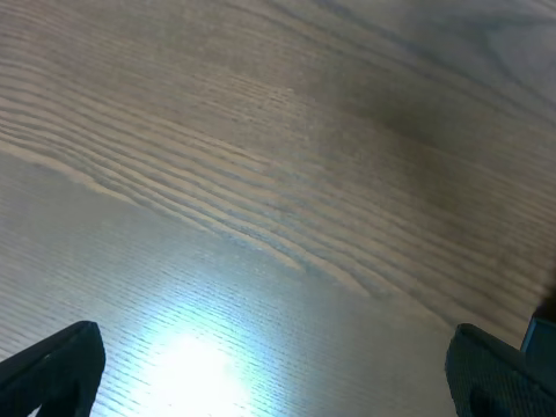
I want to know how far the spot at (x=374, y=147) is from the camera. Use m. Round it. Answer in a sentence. The spot at (x=374, y=147) has a depth from the camera of 0.33 m.
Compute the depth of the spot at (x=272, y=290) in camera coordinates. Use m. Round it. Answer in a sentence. The spot at (x=272, y=290) has a depth from the camera of 0.33 m.
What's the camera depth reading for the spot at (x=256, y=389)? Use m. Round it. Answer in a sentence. The spot at (x=256, y=389) lies at roughly 0.32 m from the camera.
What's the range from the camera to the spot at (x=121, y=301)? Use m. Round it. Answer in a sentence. Measured from the camera, the spot at (x=121, y=301) is 0.33 m away.
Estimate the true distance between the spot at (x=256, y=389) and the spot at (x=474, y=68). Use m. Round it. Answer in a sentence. The estimated distance from the spot at (x=474, y=68) to the spot at (x=256, y=389) is 0.34 m.
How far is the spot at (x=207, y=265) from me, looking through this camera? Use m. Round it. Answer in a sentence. The camera's distance to the spot at (x=207, y=265) comes out to 0.33 m.
